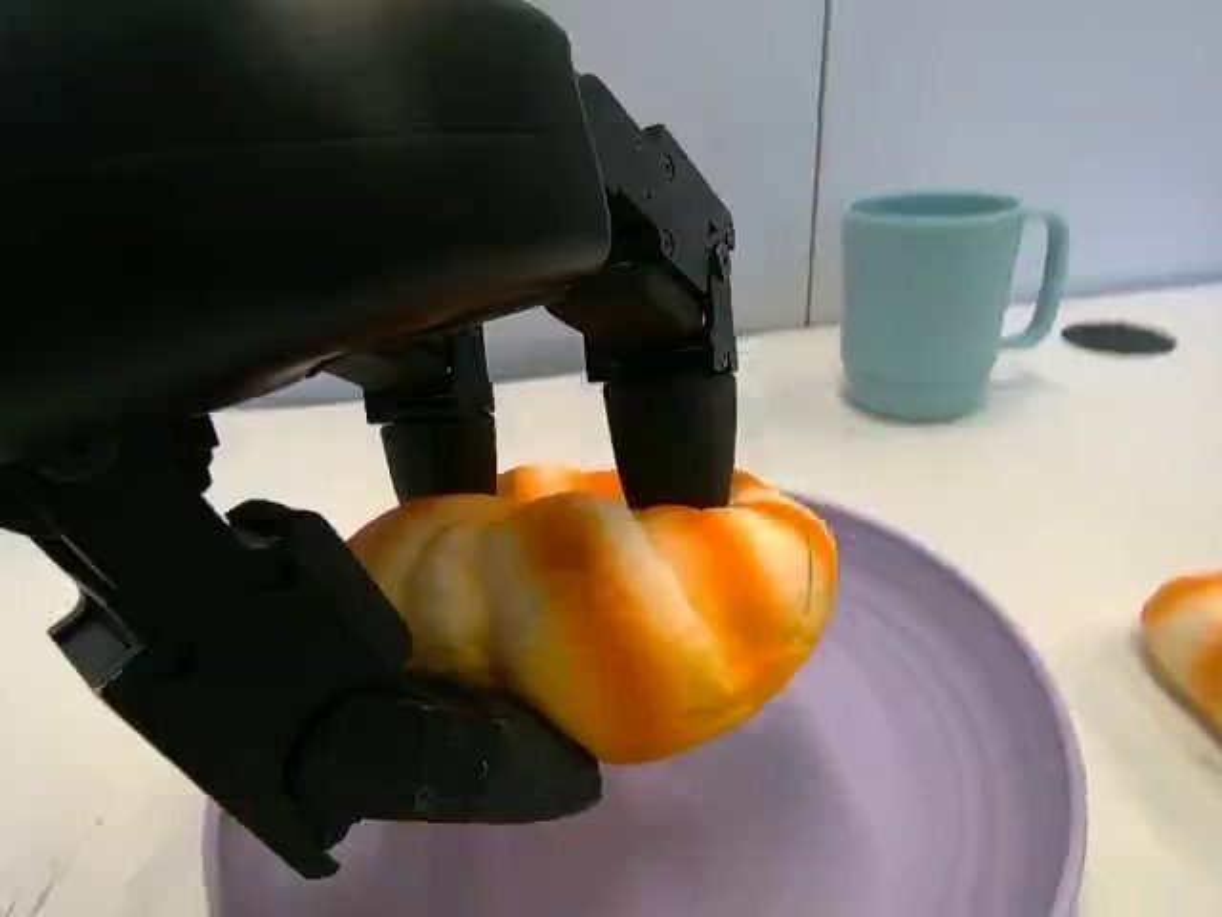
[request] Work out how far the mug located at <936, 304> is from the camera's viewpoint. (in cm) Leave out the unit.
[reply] 32.4
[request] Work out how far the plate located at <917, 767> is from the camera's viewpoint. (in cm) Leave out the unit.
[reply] 18.3
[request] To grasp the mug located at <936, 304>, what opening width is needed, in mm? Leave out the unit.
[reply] 102
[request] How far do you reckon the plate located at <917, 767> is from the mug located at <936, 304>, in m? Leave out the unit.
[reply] 0.211
